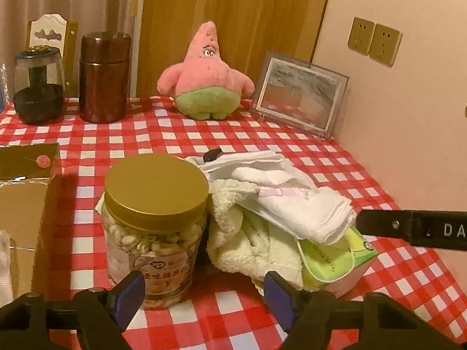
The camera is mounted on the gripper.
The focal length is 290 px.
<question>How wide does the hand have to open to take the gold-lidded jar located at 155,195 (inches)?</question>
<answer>I'd say 3.5in.</answer>
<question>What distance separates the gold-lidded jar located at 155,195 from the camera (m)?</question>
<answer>The camera is 0.240m from the gold-lidded jar located at 155,195.</answer>
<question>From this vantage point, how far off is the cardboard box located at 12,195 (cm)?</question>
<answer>38.8cm, roughly.</answer>
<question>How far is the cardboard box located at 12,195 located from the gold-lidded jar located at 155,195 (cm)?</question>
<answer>About 30.3cm apart.</answer>
